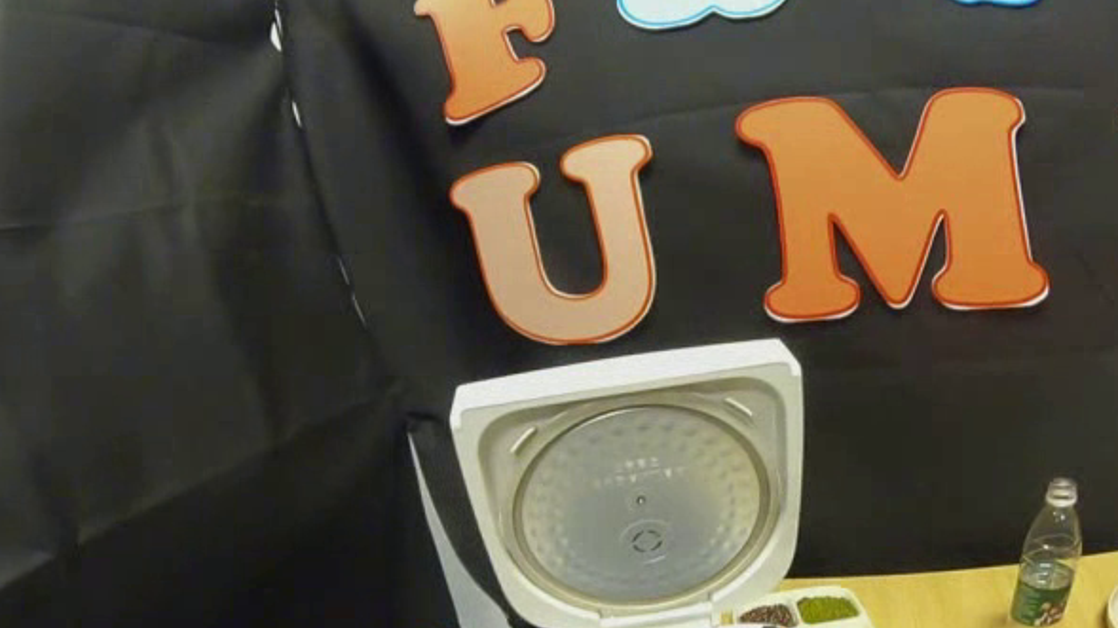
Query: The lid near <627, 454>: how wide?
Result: Approximately 9.2 in.
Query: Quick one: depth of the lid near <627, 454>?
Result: Approximately 16.1 in.
